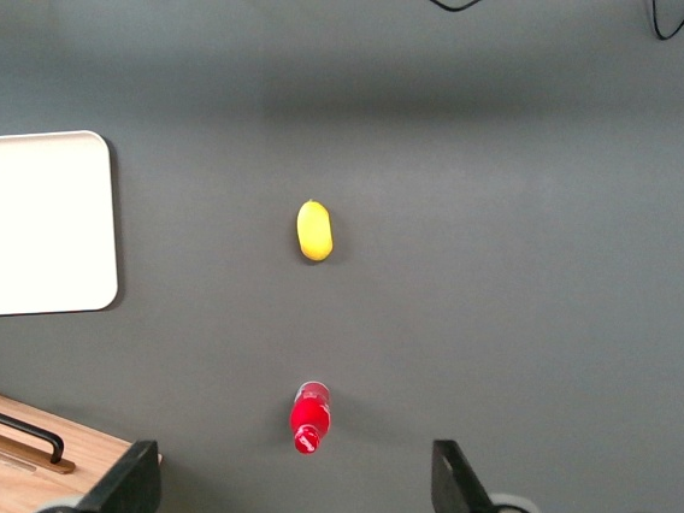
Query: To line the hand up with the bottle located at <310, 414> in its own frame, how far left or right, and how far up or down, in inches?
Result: left 0.2 inches, down 5.7 inches
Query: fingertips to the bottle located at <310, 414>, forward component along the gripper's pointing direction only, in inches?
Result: around 15.1 inches
